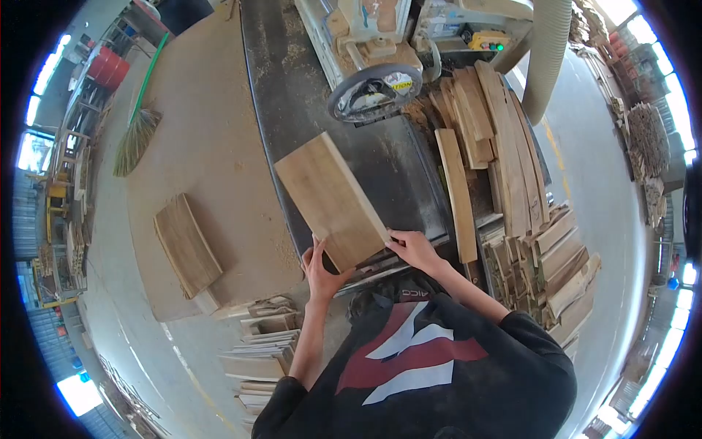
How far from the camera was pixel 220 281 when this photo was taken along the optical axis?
593mm

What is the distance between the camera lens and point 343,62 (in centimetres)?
43.0

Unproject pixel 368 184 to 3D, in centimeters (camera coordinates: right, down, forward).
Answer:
(2.9, -7.7, 59.3)

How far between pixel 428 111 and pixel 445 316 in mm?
530

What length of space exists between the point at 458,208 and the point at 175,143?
0.981 m

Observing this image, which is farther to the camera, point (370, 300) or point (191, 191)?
point (191, 191)

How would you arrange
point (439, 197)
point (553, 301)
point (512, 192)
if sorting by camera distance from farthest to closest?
point (553, 301) > point (439, 197) > point (512, 192)

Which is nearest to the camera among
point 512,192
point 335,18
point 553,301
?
point 335,18

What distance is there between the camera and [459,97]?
1.653 feet

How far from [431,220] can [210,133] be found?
0.775 m

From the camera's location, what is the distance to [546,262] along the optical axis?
2.228ft

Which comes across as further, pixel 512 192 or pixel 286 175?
pixel 286 175

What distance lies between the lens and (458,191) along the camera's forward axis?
517 mm

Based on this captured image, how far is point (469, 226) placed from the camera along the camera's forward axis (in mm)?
515

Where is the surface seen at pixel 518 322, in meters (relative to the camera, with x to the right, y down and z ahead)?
(0.292, 0.197, 0.295)

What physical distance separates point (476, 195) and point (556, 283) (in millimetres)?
642

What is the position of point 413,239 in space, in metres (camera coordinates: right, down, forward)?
(0.132, 0.060, 0.516)

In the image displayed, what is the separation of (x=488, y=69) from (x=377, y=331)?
728 millimetres

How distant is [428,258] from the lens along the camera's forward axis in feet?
1.581

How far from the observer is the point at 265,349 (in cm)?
97.1

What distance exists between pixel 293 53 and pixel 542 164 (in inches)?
37.69

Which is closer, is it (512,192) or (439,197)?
(512,192)

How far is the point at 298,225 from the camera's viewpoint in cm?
58.0
